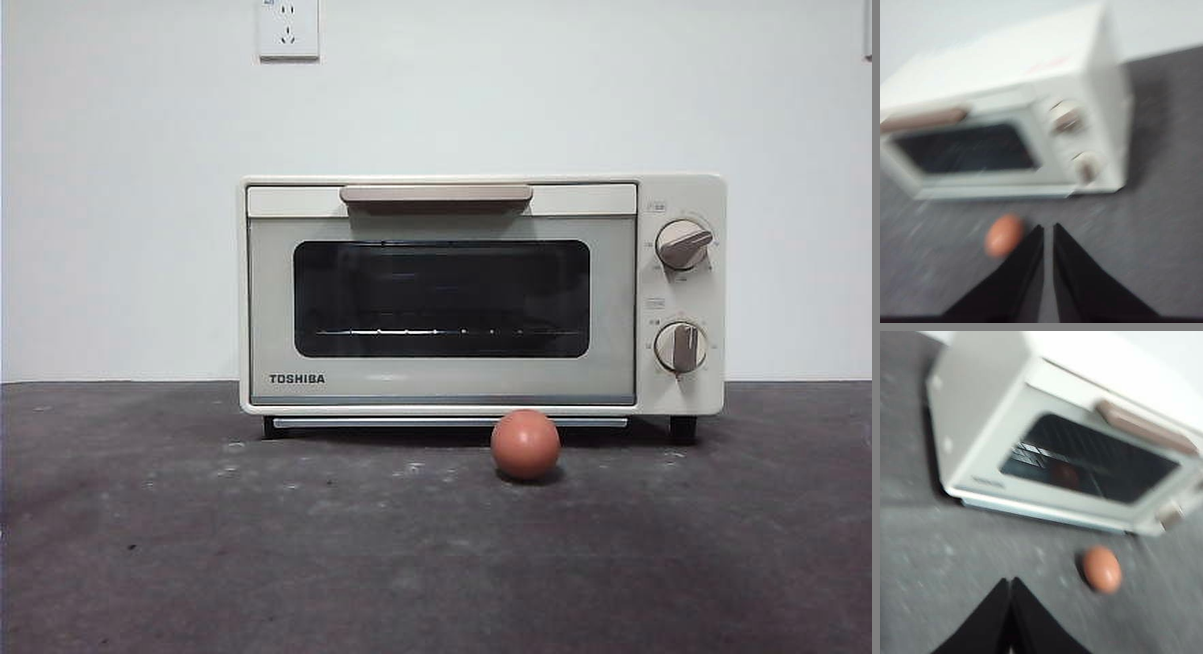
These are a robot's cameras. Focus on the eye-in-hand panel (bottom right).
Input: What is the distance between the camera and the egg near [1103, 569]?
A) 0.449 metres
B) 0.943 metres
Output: A) 0.449 metres
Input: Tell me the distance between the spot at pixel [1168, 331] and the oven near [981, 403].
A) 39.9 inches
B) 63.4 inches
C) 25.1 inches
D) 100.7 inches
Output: C) 25.1 inches
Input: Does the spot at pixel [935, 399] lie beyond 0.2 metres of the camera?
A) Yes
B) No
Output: A) Yes
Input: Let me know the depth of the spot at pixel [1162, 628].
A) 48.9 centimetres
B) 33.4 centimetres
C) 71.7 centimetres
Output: A) 48.9 centimetres
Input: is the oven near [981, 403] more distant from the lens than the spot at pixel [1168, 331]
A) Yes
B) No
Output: B) No
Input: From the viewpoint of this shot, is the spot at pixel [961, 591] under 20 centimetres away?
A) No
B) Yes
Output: A) No
